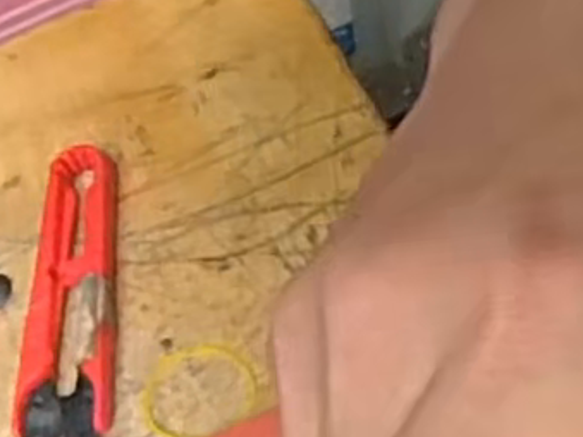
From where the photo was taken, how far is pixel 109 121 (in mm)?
327

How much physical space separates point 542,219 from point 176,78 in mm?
206

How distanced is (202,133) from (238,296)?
0.055m

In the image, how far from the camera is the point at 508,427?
0.403 feet

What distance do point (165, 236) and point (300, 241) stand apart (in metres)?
0.038

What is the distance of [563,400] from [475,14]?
0.100 meters

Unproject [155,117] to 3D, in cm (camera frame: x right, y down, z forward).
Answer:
(-3.9, -2.9, 32.5)

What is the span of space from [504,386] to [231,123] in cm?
20.4

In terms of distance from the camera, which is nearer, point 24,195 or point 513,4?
point 513,4

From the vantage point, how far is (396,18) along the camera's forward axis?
1.652 feet

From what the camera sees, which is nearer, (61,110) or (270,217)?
(270,217)

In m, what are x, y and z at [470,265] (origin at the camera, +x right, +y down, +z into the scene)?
(0.023, 0.006, 0.139)

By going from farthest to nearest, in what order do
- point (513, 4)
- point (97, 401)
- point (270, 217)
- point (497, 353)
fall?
point (270, 217) > point (97, 401) > point (513, 4) > point (497, 353)

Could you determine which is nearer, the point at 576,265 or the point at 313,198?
the point at 576,265

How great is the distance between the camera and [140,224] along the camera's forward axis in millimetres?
308

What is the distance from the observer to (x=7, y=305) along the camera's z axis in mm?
300

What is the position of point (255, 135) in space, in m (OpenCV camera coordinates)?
(-0.010, -0.024, 0.317)

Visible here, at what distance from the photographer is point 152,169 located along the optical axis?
316 mm

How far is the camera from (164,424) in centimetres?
27.7

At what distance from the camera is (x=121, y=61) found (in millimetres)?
339

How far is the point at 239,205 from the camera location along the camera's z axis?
0.306 m

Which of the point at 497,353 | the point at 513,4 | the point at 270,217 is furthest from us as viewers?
the point at 270,217

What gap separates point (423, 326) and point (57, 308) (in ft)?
0.558
